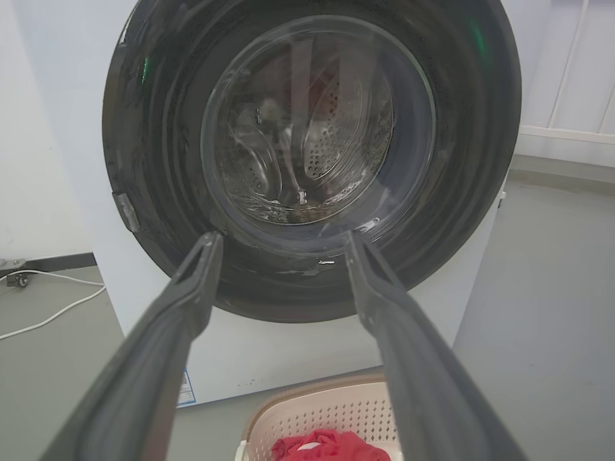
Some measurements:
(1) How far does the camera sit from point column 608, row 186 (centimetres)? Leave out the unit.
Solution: 141.6
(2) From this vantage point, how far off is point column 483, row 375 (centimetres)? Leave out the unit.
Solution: 64.7
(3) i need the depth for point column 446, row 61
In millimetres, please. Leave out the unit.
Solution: 365
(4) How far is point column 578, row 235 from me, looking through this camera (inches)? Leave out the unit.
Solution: 42.4
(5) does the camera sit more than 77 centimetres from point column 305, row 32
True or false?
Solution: false
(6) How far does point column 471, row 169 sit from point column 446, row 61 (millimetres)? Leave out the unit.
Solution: 147
